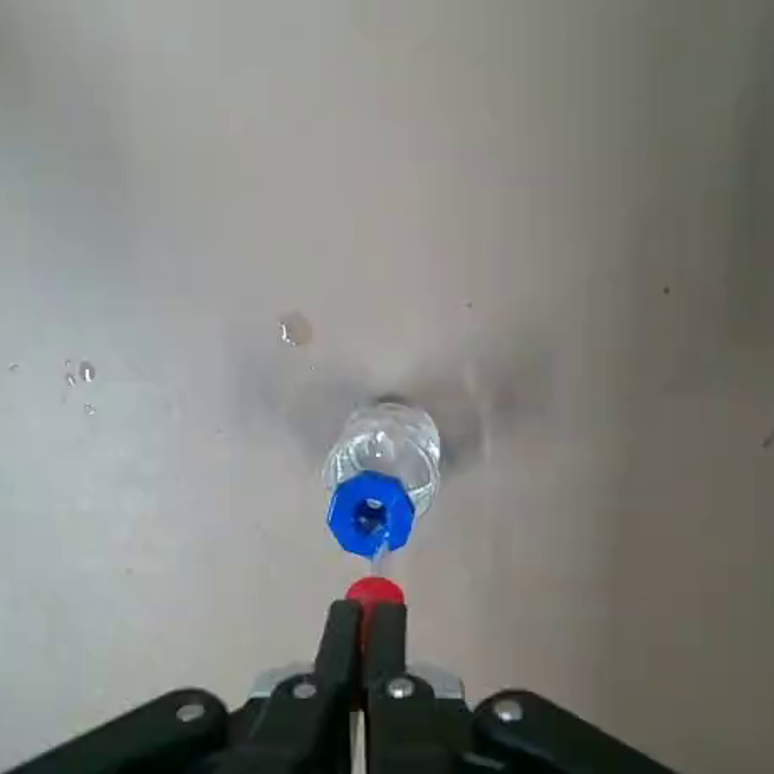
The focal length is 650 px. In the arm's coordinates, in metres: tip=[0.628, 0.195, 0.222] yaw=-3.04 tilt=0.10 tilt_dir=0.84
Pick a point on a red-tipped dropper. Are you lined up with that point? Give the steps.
Red-tipped dropper: pixel (373, 593)
Spot straight below the gripper: (408, 484)
Error right in the picture ≈ 0.001 m
Error up in the picture ≈ 0.010 m (measured in the arm's xy plane; from this camera angle, the point appears below the landing spot)
Picture right, in the arm's axes = (cos(yaw), sin(yaw)) = (cos(-3.04), sin(-3.04)) = (-0.995, -0.101)
Picture up, in the arm's axes = (-sin(yaw), cos(yaw)) = (0.101, -0.995)
Move = error right × picture right + error up × picture up = 0.001 × (-0.995, -0.101) + 0.010 × (0.101, -0.995) = (0.000, -0.010) m
Goal = tip + move = (0.628, 0.195) + (0.000, -0.010) = (0.628, 0.185) m
Distance to move = √(0.000² + (-0.010)²) = 0.010 m
Lined up (within 0.02 m)? 0.010 < 0.02, so yes
